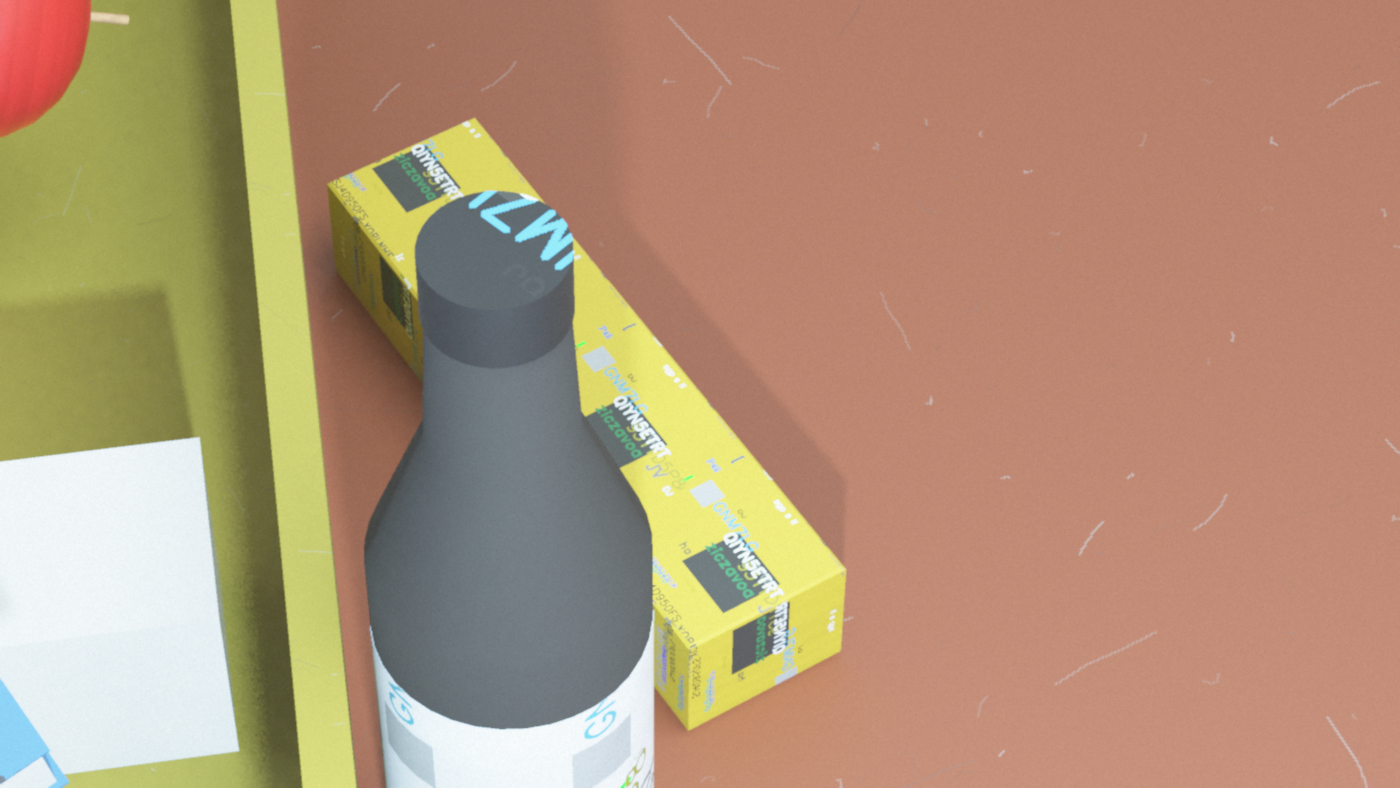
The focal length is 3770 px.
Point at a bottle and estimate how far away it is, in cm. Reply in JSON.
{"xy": [508, 533], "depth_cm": 74.7}
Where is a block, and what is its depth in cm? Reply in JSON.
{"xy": [115, 606], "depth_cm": 87.1}
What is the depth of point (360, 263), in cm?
99.0
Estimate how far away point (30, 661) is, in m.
0.870
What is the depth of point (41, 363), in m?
0.988
